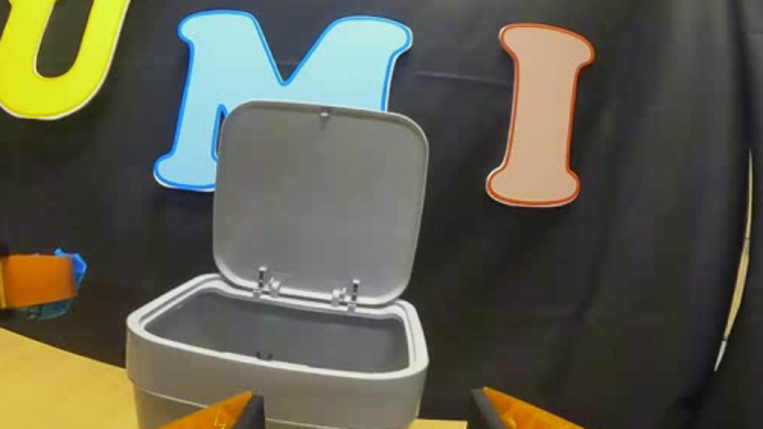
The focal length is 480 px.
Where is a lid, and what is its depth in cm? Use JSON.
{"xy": [323, 165], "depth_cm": 42.5}
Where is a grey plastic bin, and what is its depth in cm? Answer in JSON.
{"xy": [290, 327], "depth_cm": 44.4}
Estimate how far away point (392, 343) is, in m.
0.42
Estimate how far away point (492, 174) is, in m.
0.65
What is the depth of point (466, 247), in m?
0.67
